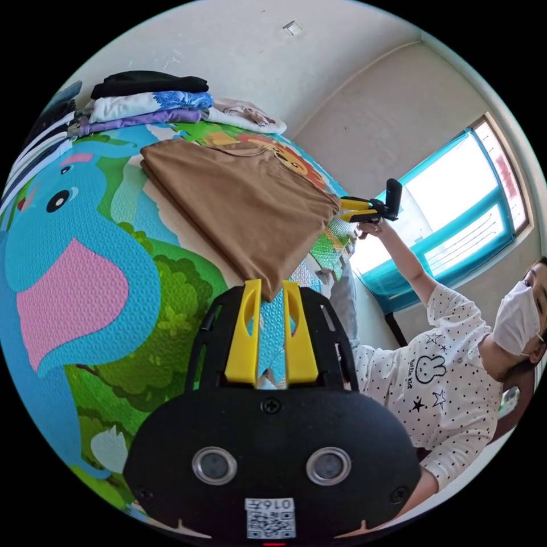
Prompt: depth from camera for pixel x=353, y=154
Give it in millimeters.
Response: Roughly 1250 mm.

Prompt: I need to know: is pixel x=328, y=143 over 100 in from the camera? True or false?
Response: False.

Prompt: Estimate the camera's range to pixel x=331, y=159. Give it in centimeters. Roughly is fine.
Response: Roughly 138 cm.

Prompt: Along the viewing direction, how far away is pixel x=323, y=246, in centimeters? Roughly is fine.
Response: Roughly 36 cm.

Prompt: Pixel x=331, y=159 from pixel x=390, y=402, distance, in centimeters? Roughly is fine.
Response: Roughly 196 cm.

